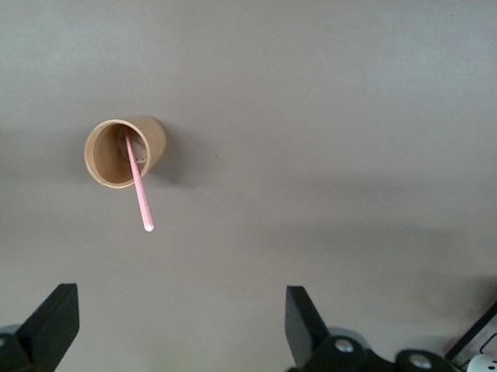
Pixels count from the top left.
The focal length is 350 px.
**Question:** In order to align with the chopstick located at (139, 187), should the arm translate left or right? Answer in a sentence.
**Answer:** Aligning the TCP with the chopstick located at (139, 187) requires a shift to the left.

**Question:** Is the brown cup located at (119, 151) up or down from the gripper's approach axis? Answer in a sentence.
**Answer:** To aim directly at the brown cup located at (119, 151), the end effector must shift, in its own frame, up.

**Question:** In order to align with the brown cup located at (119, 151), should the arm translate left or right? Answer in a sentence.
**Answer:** Aligning the TCP with the brown cup located at (119, 151) requires a shift to the left.

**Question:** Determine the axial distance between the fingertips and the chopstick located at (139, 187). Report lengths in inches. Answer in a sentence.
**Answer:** Measured along the approach axis, the fingertips are short of the chopstick located at (139, 187) by 9.5 in.

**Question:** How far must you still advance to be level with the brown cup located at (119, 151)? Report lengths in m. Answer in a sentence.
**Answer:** The approach depth from the fingertips to the brown cup located at (119, 151) is about 0.365 m.

